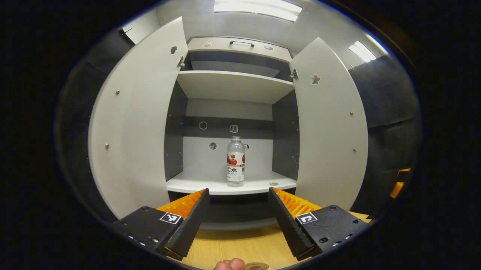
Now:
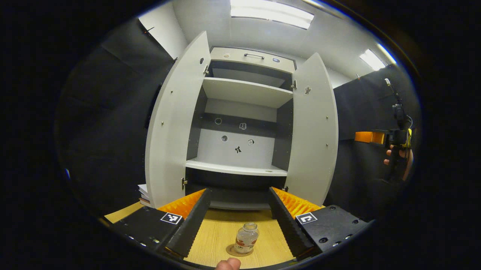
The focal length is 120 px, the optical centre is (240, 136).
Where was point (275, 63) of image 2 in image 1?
[268, 51]
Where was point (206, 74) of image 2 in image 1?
[181, 67]
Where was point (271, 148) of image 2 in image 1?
[270, 152]
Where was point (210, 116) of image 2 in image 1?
[193, 120]
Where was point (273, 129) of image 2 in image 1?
[270, 128]
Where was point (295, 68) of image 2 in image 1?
[291, 56]
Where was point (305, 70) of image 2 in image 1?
[307, 56]
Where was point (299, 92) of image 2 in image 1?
[302, 82]
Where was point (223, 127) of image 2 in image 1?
[210, 132]
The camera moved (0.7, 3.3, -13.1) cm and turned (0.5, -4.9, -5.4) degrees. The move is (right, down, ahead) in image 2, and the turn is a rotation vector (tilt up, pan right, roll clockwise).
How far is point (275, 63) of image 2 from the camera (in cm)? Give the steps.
In image 1: (268, 51)
Lens distortion: too large to triangulate
Estimated depth ≈ 52.9 cm
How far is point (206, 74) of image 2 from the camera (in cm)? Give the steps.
In image 1: (181, 67)
Lens distortion: too large to triangulate
Estimated depth ≈ 49.4 cm
